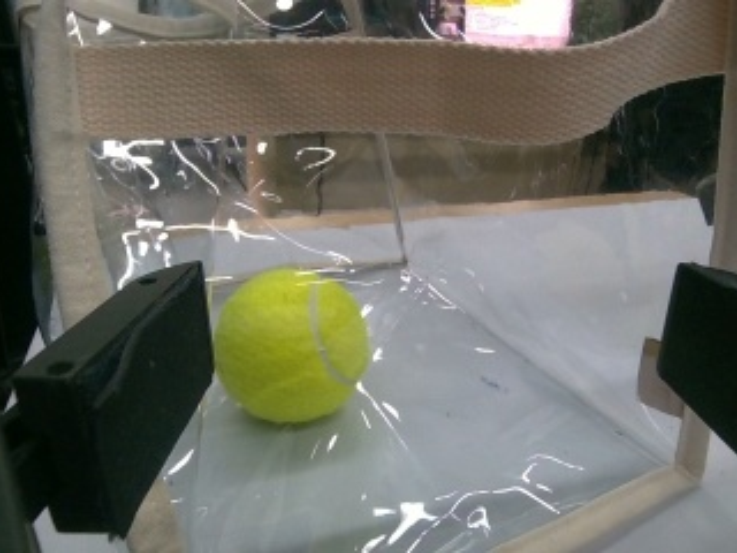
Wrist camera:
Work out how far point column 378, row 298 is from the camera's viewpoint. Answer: I'd say 35.0 cm.
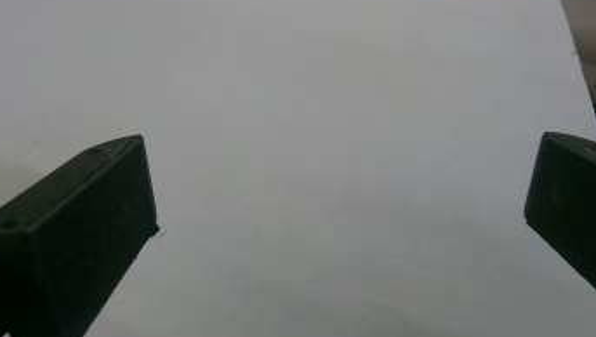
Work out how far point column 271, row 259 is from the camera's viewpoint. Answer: I'd say 14.3 cm.
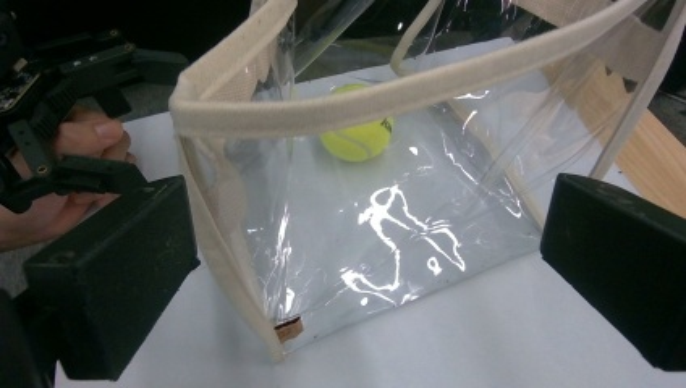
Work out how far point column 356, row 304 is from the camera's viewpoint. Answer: I'd say 27.4 cm.
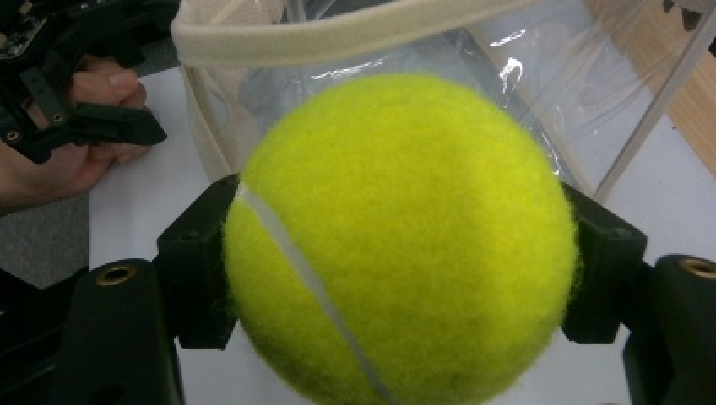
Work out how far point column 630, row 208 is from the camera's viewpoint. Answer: I'd say 28.7 cm.
